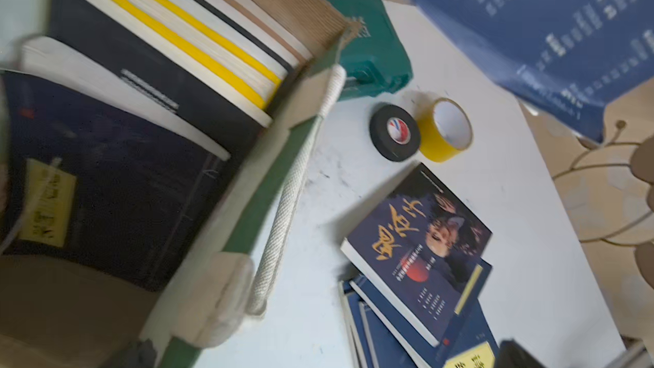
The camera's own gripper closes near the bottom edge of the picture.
how far left-right is the dark blue book at (415,247) relative to the hand
Give it in cm. Just the number. Use signs: + is left. -11.8
Which one is less far from the gripper tips: the outermost navy book at (115,209) or the yellow label at (46,224)? outermost navy book
find the forward offset of the dark blue book at (415,247) from the fingertips along the gripper's axis
Give it in cm. Just the number. 28.5
